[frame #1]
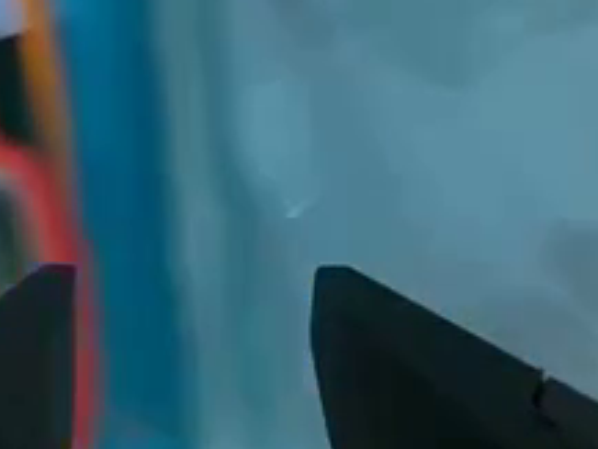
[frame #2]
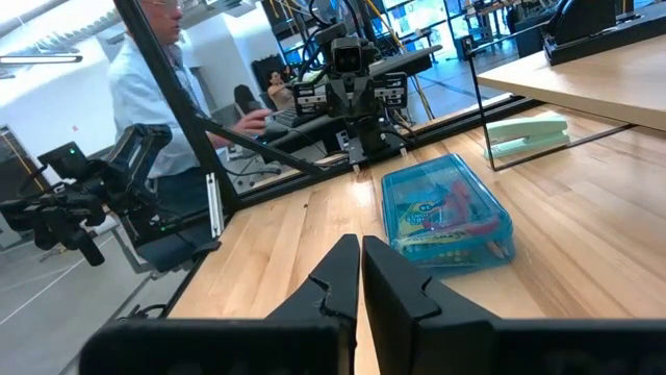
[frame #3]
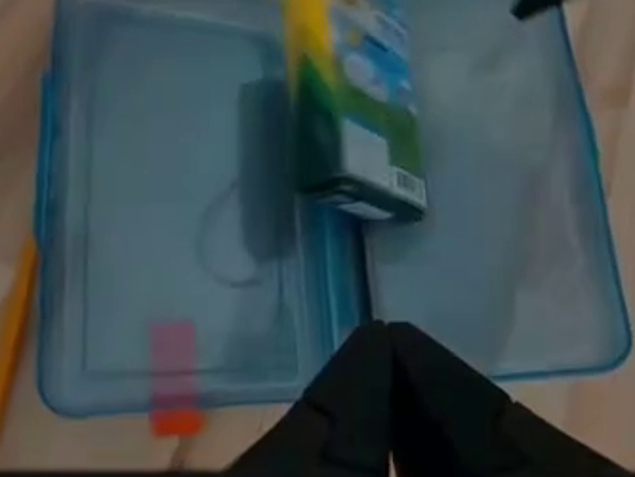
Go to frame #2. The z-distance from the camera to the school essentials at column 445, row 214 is 0.381 metres.
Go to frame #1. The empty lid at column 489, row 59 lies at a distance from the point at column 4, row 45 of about 0.109 metres.
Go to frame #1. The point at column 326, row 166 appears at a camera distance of 0.205 metres.
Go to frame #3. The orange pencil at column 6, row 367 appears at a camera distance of 0.253 metres.
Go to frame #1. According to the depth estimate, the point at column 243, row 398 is 0.212 metres from the camera.
